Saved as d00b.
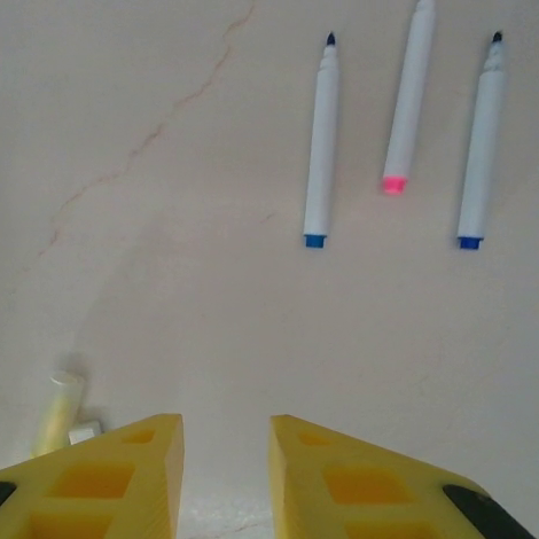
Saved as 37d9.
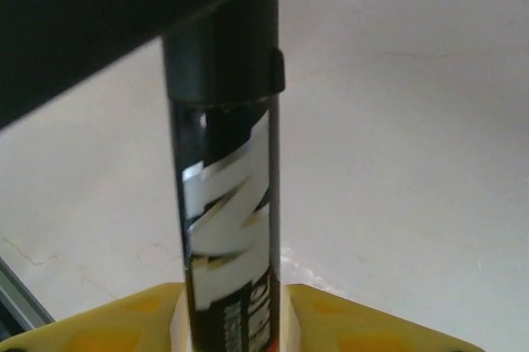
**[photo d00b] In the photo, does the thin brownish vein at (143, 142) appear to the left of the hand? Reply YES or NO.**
YES.

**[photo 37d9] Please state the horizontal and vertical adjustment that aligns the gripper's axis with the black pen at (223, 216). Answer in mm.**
left 2 / up 34

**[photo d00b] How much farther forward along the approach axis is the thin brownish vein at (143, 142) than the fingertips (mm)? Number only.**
130

